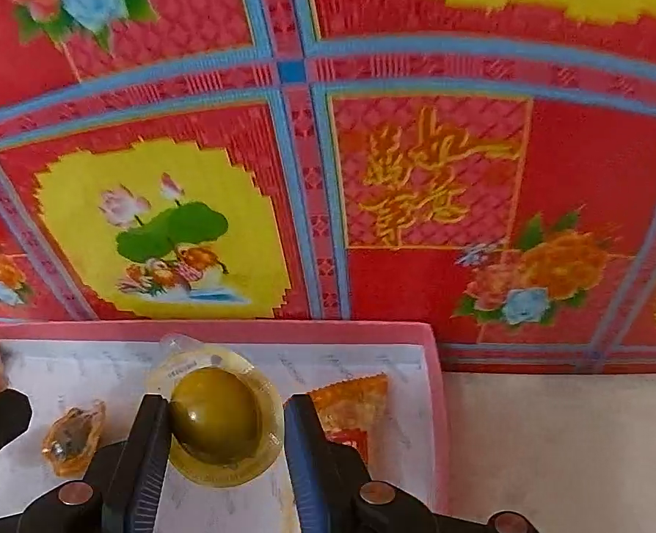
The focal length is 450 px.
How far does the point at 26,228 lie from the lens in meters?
0.186

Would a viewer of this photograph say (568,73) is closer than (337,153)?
Yes

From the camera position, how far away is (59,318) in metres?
0.244

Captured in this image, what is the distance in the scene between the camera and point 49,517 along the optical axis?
0.188 ft

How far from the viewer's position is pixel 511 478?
185 millimetres

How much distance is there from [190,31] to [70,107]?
57 mm

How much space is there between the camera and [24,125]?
143 millimetres

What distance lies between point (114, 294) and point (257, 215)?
0.103 metres

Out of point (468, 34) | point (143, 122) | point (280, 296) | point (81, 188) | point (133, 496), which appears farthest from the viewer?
point (280, 296)

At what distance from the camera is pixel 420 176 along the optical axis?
15.3 cm

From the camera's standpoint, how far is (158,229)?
18.2 centimetres

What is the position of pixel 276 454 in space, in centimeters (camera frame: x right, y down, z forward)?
(-1.3, 5.3, 11.9)

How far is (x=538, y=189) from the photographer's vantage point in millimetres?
149

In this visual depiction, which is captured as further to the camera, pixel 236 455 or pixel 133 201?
pixel 133 201

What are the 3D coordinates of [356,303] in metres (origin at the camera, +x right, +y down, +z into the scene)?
(0.013, 0.017, 0.205)

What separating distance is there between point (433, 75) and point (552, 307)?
0.123 metres

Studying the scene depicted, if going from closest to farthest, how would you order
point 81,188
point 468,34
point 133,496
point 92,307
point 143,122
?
1. point 133,496
2. point 468,34
3. point 143,122
4. point 81,188
5. point 92,307

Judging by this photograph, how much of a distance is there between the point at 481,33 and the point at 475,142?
3.8 centimetres

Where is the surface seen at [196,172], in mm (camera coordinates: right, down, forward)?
(-48, -35, 159)

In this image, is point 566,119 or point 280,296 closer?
point 566,119

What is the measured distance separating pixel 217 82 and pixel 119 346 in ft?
0.559

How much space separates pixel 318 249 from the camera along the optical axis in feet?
0.597

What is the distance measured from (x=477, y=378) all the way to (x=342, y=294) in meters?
0.090
